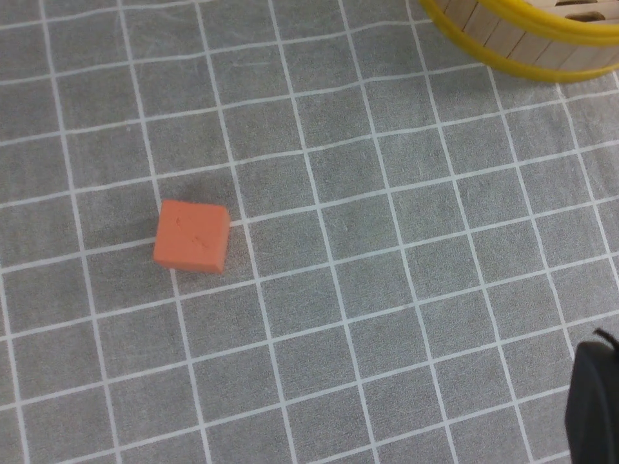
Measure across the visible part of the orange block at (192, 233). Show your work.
Physical size ≈ 4.1 cm
Edges: (188, 270), (196, 203)
Apparent size = √((196 − 188)² + (270 − 203)²) = 67 px
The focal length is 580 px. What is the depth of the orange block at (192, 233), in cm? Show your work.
Depth = focal length × physical size ÷ apparent size = 580 × 4.1 ÷ 67 = 35.5 cm
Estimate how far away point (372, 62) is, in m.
0.429
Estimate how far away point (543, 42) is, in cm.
39.0
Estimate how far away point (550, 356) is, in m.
0.407
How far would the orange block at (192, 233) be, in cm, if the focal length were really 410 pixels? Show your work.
Depth = focal length × physical size ÷ apparent size = 410 × 4.1 ÷ 67 = 25.1 cm
